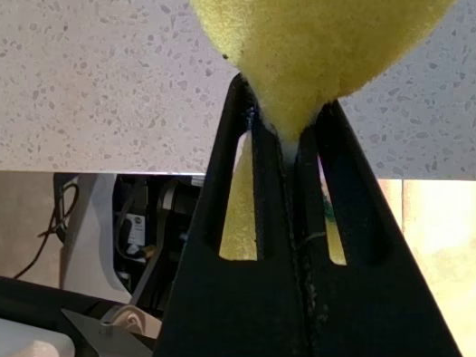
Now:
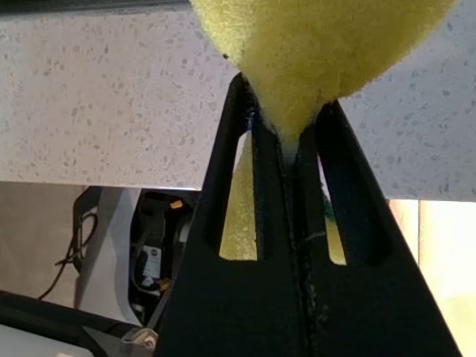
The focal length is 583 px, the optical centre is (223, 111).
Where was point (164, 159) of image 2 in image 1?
[134, 142]
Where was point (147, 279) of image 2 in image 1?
[132, 247]
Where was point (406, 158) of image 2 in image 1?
[392, 135]
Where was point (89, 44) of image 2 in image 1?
[46, 21]
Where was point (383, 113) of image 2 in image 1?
[366, 89]
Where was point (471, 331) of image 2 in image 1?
[454, 283]
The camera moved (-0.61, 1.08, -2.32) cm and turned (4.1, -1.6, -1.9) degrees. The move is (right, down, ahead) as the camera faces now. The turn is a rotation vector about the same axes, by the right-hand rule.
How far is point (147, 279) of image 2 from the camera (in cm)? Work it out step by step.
Match in image 1: (132, 247)
Lens distortion: small
With the camera's turn undone = (132, 247) rotated by (-4.1, 1.6, 1.9) degrees = (142, 288)
Shift in y = 288 - 279 = 9 px, too small to triangulate
Depth ~ 116.9 cm
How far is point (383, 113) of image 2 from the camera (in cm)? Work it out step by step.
Match in image 1: (366, 89)
Lens distortion: small
With the camera's turn undone = (366, 89) rotated by (-4.1, 1.6, 1.9) degrees = (383, 136)
Shift in y = 136 - 113 = 23 px
Pixels from centre = 136 - 111 = 25 px
Depth = (focal length * move down - pixels from centre * move ahead) / shift = (583 * 1.08 - 25 * (-2.32)) / 23 = (629.64 - (-58)) / 23 = 687.64 / 23 = 29.9 cm
